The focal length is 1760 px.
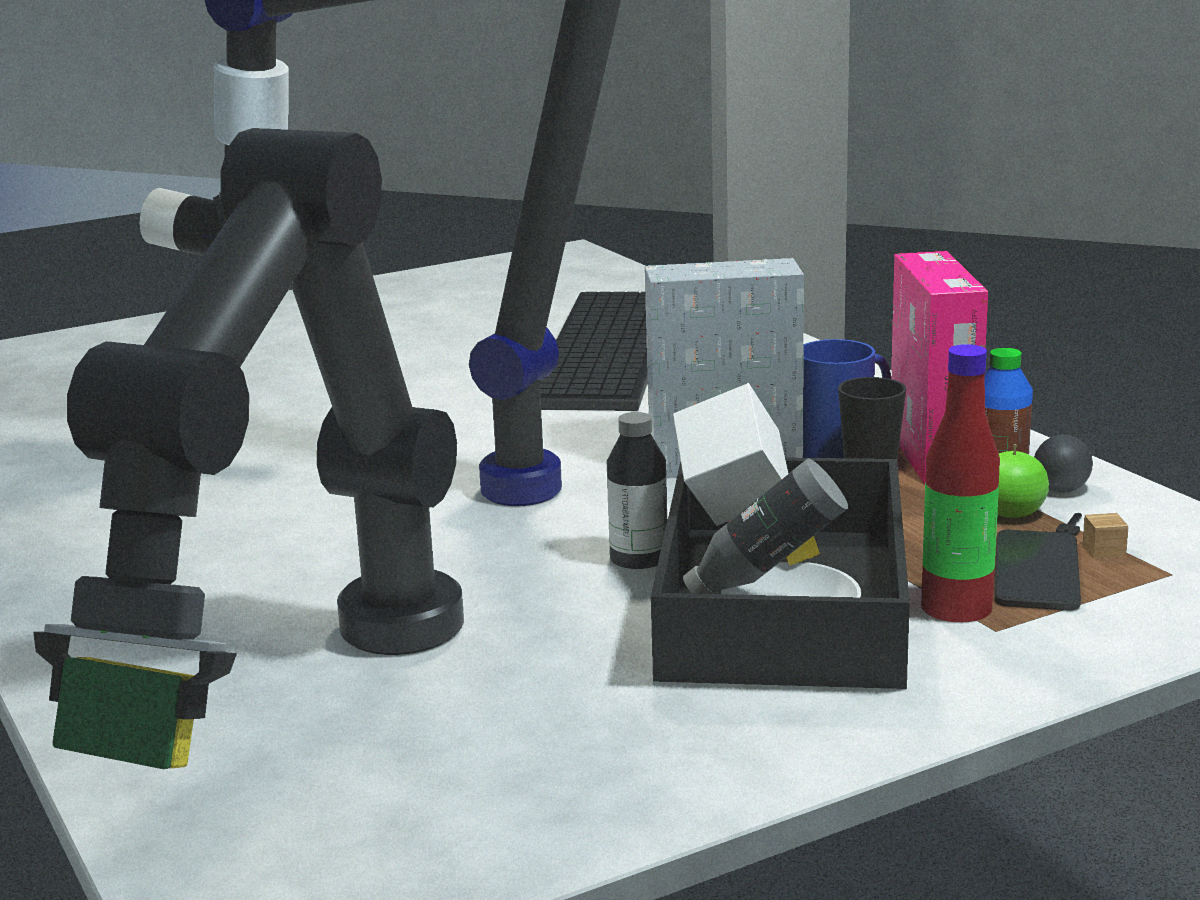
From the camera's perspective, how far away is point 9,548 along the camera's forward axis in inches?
66.91

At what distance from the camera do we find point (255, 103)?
5.724 feet

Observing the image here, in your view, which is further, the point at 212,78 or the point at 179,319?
the point at 212,78

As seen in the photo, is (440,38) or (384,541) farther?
(440,38)

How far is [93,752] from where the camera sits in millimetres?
1147

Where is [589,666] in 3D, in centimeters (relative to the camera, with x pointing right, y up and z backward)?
(-0.9, -17.6, -143.6)

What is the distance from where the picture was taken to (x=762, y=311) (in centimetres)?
174.9

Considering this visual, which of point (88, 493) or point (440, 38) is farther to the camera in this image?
point (440, 38)

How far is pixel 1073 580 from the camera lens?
60.36 inches

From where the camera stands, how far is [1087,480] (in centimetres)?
176.4

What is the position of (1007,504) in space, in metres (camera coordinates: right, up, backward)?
(0.382, -0.051, -1.655)

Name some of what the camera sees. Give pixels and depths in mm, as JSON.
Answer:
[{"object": "phone", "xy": [1037, 570], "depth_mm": 1554}]

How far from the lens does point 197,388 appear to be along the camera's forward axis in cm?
113.3

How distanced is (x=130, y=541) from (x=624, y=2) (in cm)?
448.9

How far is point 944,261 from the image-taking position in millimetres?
1798

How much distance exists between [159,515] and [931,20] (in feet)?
13.946

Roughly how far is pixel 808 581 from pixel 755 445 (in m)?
0.133

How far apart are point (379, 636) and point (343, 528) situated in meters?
0.278
